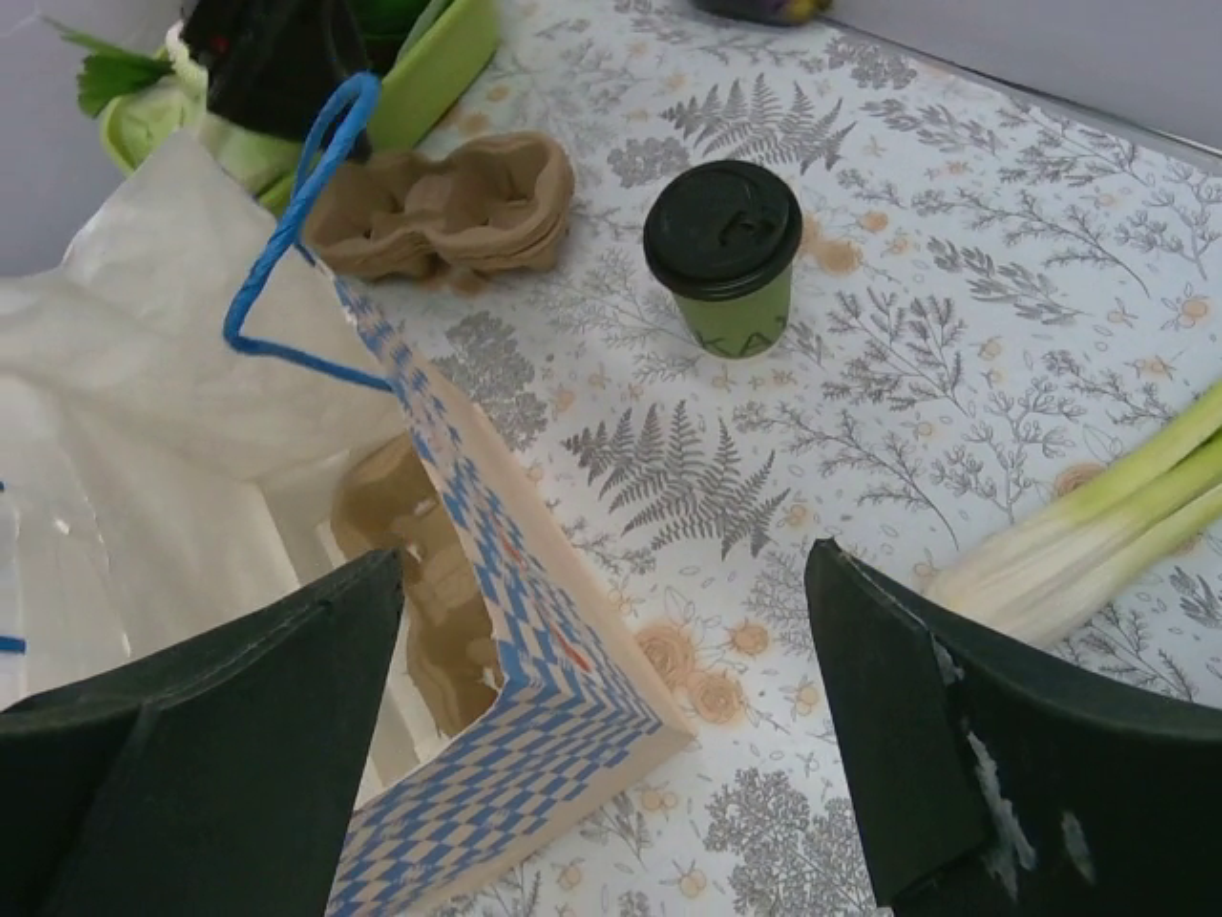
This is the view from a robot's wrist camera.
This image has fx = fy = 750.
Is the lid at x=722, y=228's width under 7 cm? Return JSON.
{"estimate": false}
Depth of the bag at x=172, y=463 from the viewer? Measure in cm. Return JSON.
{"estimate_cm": 41.2}
